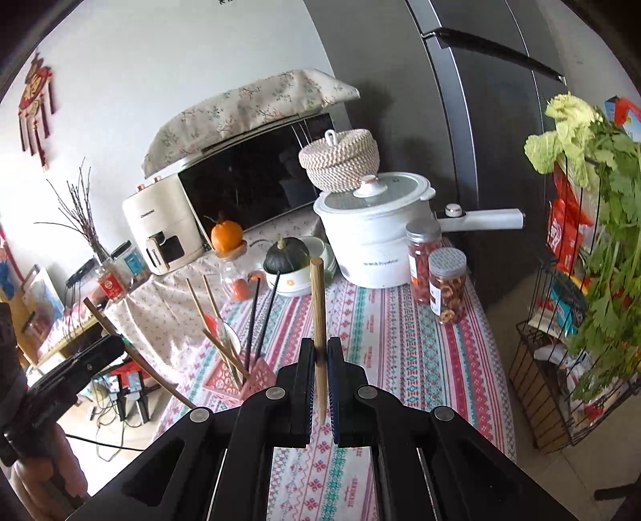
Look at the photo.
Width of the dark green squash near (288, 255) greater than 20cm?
No.
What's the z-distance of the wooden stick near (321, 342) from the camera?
0.124m.
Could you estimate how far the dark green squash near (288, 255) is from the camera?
0.523m.
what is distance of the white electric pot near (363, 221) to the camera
0.387m.
